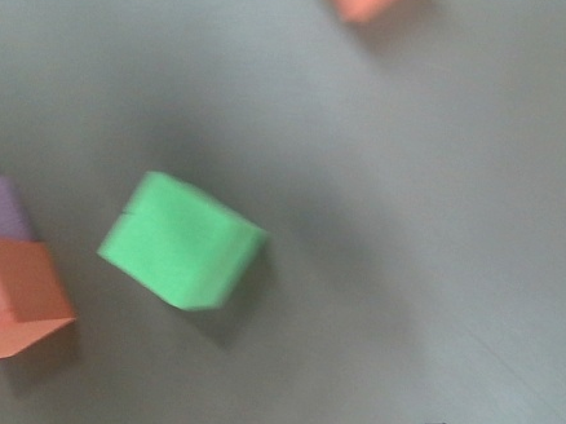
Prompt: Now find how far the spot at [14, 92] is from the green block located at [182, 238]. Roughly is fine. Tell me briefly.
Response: Looks like 0.22m.

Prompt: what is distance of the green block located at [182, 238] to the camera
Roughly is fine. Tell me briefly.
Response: 0.29m or so.

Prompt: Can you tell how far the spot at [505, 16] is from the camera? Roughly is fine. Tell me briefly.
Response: Roughly 0.33m from the viewpoint.

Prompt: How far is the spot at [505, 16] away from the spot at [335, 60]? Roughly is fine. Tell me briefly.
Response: Just about 0.12m.

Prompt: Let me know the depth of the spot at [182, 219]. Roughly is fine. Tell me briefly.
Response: 0.29m from the camera.

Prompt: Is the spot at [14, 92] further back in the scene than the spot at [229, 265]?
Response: yes

